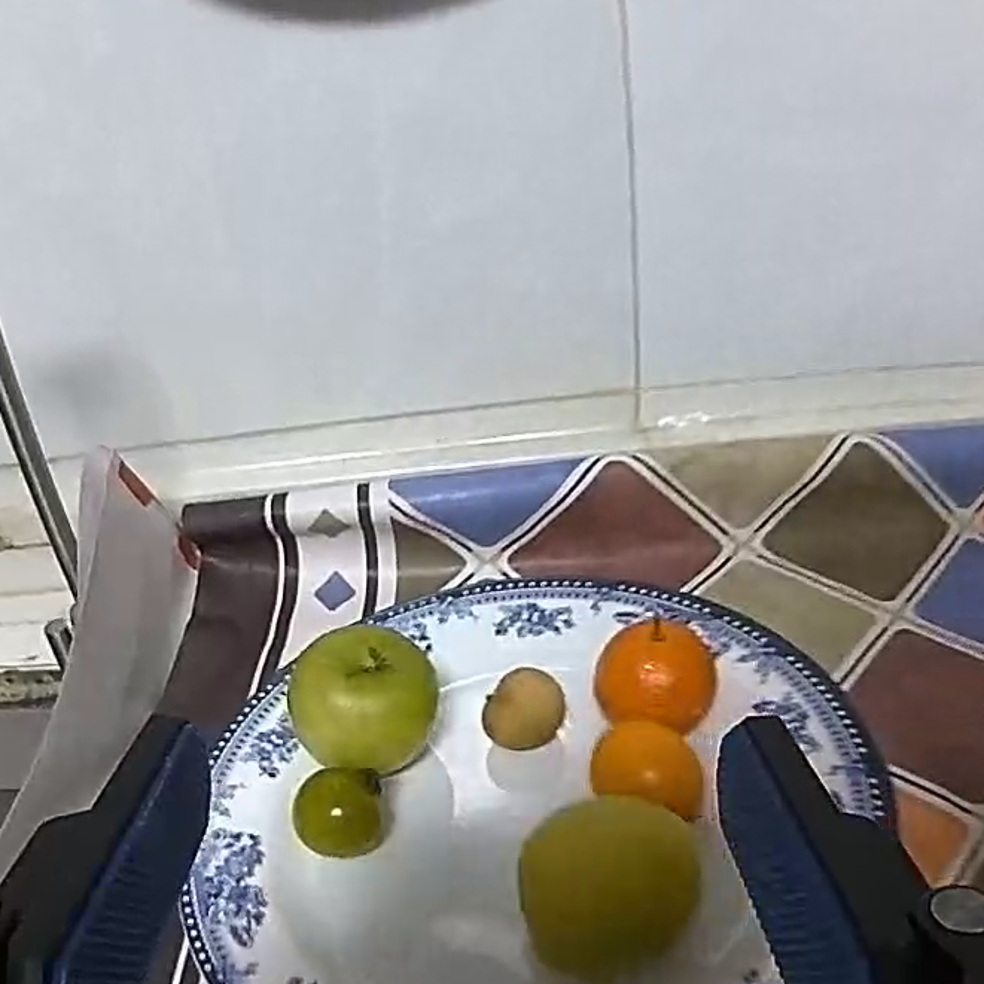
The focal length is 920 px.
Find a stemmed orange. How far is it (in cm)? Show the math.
Location: (654, 676)
Edges: (597, 664), (716, 685)
Apparent size = sqrt((716 - 597)^2 + (685 - 664)^2) = 121 px
Physical size ≈ 4.0 cm
Distance = focal length * physical size / apparent size = 920 * 4.0 / 121 = 30.4 cm
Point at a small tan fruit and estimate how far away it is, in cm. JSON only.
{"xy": [523, 706], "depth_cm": 29.0}
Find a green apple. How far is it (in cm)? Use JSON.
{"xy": [362, 697], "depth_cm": 27.2}
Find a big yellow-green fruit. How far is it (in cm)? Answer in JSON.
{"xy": [606, 885], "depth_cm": 20.7}
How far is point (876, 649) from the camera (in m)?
0.320
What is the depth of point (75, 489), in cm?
39.1
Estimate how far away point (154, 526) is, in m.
0.352
